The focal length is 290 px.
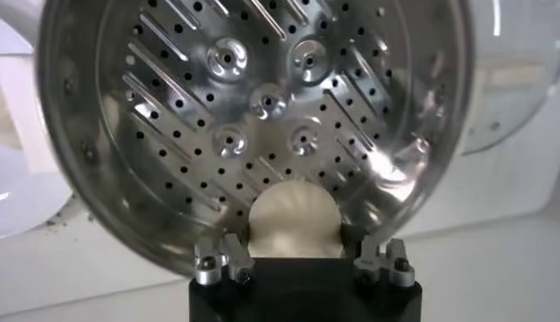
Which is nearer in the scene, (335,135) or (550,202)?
(335,135)

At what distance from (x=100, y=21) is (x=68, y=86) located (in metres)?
0.058

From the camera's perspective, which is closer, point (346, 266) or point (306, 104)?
point (346, 266)

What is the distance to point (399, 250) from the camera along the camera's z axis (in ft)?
0.552

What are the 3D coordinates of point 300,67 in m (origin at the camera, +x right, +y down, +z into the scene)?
(0.018, -0.084, 0.261)

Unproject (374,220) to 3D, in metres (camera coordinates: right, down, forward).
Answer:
(0.087, 0.054, 0.266)

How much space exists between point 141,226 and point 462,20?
0.285 metres

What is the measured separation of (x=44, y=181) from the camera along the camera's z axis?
0.392m

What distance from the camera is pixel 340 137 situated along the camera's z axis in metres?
0.293

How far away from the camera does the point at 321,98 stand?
27.6cm

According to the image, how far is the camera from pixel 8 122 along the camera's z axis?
0.362 metres

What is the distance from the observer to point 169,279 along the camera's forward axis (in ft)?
1.678

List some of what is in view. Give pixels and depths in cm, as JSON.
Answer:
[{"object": "perforated tray", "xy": [260, 103], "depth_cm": 26.9}, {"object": "baozi", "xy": [292, 219], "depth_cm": 22.7}]

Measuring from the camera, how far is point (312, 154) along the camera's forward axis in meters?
0.296

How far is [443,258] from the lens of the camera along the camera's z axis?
52.1 centimetres

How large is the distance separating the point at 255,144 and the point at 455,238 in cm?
49.3

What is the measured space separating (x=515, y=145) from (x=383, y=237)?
0.450 meters

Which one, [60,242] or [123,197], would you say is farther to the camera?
[60,242]
